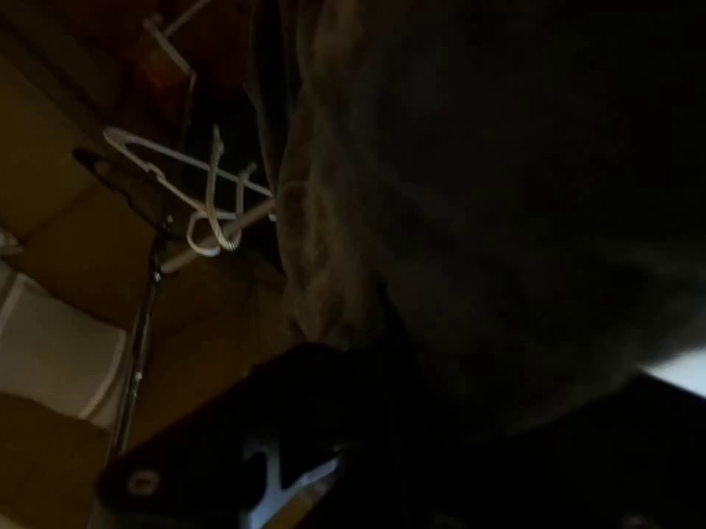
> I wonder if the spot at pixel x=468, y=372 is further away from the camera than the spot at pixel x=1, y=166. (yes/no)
no
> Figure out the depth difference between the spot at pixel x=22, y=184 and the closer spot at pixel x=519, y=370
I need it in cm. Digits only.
108.7
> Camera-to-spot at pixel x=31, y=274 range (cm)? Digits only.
135.2
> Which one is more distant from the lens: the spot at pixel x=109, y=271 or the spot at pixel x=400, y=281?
spot at pixel x=109, y=271
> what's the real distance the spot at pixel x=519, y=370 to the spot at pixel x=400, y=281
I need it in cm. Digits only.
2.8
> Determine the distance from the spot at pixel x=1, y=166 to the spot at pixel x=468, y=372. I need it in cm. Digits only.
134.4
